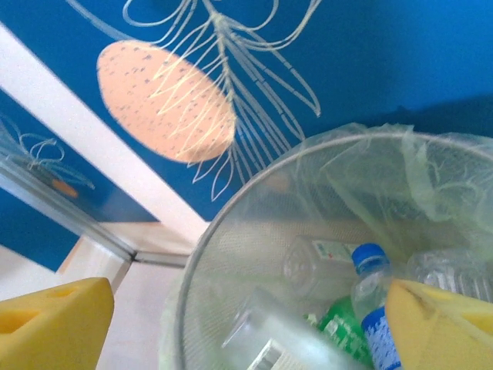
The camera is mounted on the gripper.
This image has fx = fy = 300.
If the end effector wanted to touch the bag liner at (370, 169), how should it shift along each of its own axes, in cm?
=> It's 11.1 cm right, 3.9 cm down and 18.5 cm forward in the gripper's frame.
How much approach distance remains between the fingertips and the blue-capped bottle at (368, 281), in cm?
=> I'd say 12.9 cm.
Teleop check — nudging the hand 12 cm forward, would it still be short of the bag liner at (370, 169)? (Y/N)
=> Y
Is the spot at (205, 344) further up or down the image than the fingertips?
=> In the image, the spot at (205, 344) appears further down.
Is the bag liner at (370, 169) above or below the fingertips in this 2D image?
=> In the 2D image, the bag liner at (370, 169) is above the fingertips.
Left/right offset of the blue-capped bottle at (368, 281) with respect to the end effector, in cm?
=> Maybe 10.5 cm right.
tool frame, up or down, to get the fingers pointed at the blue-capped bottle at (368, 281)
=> It's down in the gripper's frame.
